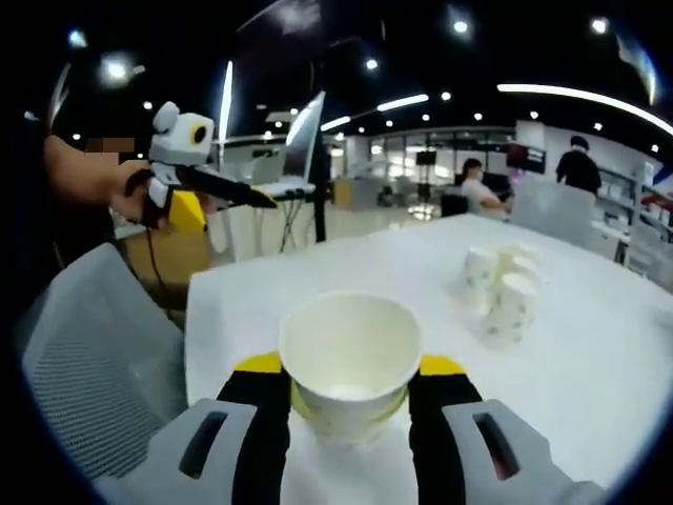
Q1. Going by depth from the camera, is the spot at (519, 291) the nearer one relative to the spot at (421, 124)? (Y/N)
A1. Y

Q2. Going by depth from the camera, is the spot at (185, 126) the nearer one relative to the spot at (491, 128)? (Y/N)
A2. Y

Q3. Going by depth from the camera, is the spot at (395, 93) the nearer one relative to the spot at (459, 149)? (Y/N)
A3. Y

